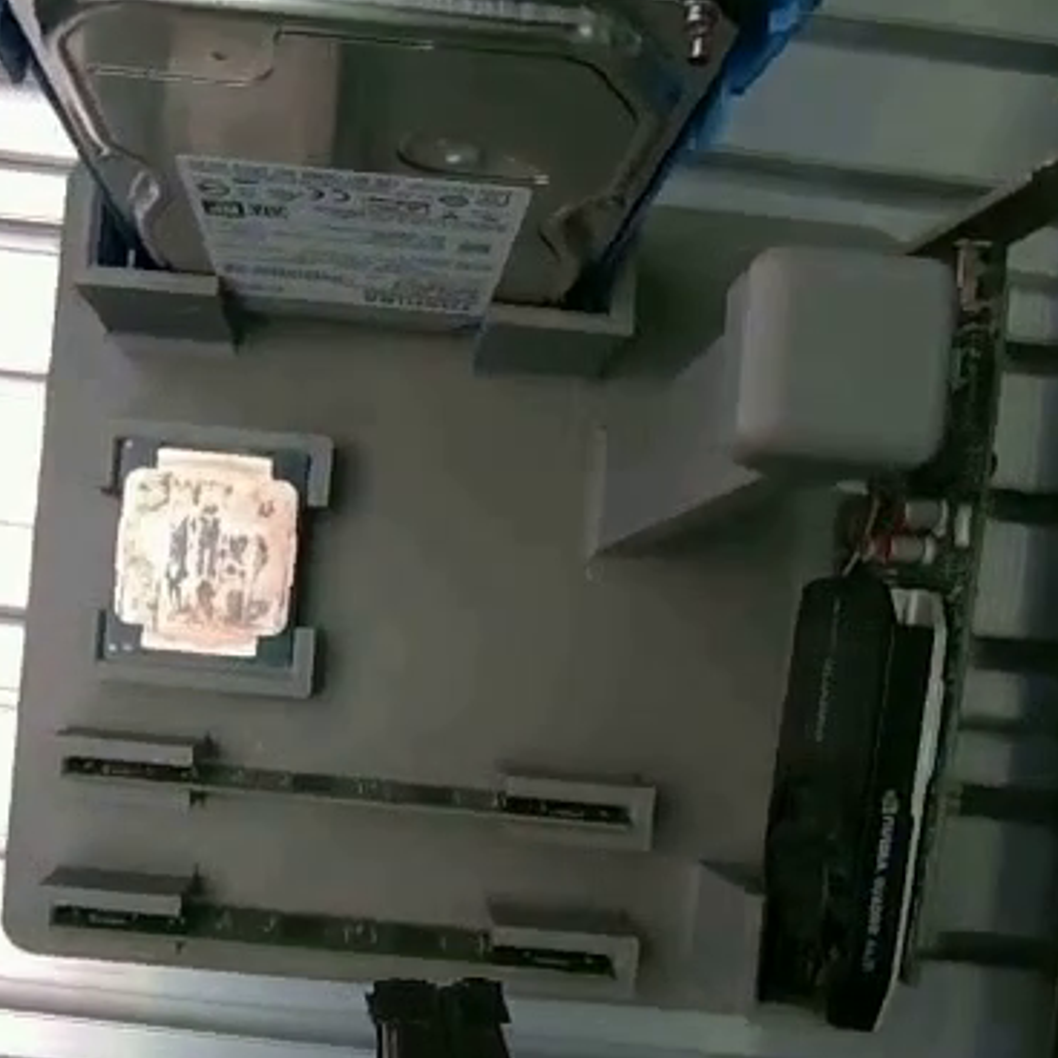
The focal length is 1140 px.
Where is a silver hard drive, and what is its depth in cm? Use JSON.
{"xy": [412, 139], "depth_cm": 18.0}
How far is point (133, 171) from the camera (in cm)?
20.5
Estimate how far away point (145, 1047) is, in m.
0.30
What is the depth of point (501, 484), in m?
0.29
